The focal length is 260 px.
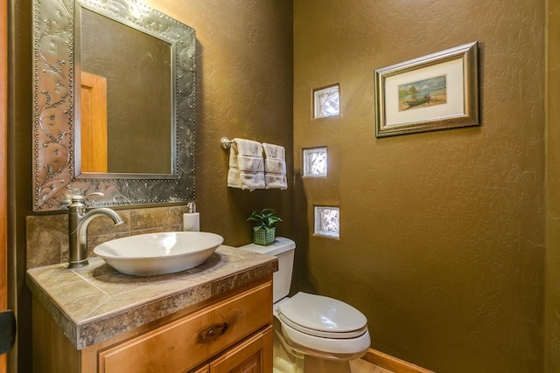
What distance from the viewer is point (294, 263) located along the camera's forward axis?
1993 mm

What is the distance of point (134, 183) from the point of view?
3.68 ft

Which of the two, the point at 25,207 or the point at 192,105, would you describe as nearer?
the point at 25,207

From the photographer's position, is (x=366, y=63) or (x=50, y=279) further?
(x=366, y=63)

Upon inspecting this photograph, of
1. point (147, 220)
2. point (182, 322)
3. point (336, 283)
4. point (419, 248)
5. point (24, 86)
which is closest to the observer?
point (182, 322)

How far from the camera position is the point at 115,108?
3.62 feet

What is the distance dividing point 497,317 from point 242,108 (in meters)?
1.77

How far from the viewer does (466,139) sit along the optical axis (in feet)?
4.39

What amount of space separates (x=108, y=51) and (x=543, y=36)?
191 cm

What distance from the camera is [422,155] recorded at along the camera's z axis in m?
1.47

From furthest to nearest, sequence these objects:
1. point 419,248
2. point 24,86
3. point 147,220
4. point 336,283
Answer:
1. point 336,283
2. point 419,248
3. point 147,220
4. point 24,86

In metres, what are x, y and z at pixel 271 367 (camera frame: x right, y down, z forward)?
(-0.03, 0.68, 0.97)

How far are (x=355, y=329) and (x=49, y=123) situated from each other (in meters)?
1.50

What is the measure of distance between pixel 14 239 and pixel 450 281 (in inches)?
67.2

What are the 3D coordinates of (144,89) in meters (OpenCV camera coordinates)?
(-0.63, -0.45, 1.19)

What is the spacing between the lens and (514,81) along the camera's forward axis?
1.22m

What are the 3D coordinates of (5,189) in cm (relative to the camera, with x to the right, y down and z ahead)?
(-37, 0, 35)

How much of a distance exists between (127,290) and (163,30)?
1172 mm

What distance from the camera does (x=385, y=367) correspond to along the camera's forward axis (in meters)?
1.59

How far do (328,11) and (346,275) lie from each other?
186 centimetres

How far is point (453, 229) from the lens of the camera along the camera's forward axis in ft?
4.52

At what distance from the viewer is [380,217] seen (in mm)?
1608
